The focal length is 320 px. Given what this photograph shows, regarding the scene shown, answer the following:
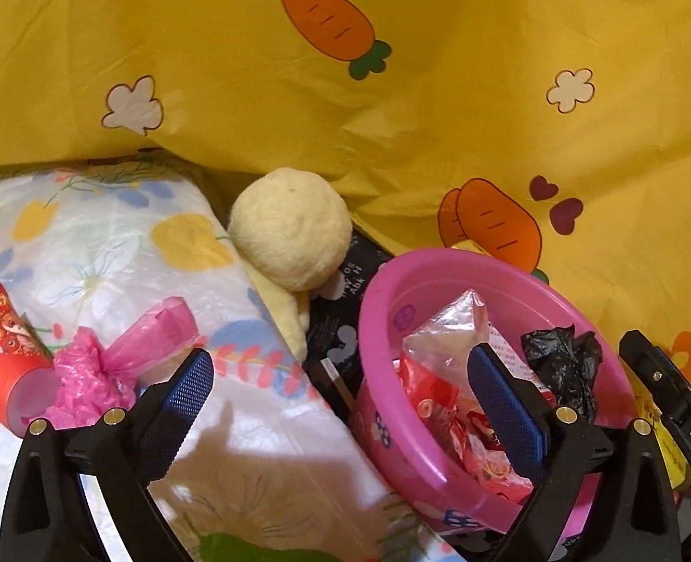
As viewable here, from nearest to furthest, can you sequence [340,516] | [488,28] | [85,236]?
[340,516] → [85,236] → [488,28]

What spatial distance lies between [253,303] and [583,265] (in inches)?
14.72

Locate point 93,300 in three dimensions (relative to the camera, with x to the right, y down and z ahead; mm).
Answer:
(-184, 17, 177)

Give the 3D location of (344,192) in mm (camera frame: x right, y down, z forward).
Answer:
(-2, -141, 494)

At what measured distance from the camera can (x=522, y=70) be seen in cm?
28.2

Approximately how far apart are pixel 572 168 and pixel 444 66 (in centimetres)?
22.5

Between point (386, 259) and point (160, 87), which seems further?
point (386, 259)

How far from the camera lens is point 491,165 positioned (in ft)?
1.129

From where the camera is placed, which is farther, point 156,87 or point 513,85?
point 513,85

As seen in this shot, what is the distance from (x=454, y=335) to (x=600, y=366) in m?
0.184

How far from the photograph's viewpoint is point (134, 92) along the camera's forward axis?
0.194m

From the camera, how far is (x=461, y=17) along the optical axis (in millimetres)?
301

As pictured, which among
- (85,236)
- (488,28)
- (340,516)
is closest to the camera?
(340,516)

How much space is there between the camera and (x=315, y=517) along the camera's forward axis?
0.139m

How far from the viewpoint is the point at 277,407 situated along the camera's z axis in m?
0.185

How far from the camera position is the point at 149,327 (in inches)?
5.36

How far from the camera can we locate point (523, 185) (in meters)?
0.319

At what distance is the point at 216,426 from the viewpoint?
16.2 centimetres

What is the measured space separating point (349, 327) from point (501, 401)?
39.7cm

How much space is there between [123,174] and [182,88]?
118 mm

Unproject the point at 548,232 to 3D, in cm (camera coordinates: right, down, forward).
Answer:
(25.8, -5.8, 33.9)

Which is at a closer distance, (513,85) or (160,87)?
(160,87)

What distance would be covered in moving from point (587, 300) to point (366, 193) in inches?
14.59
